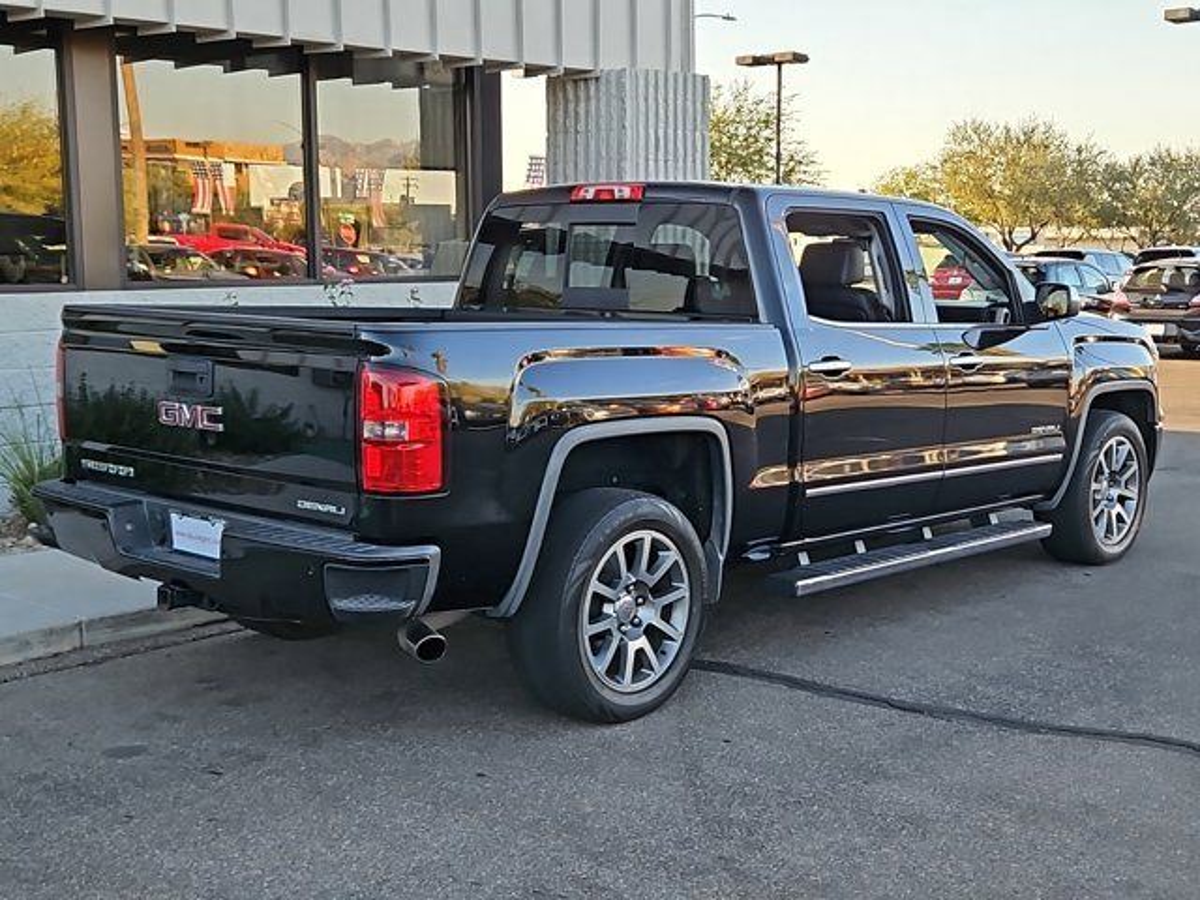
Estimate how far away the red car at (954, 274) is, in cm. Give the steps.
Edges: (949, 253), (949, 300)
Actual size: about 25.9 cm
Size in the image = 300 - 253 = 47 px
Focal length: about 1420 px
Depth = focal length * actual size / size in the image = 1420 * 25.9 / 47 = 782.5 cm
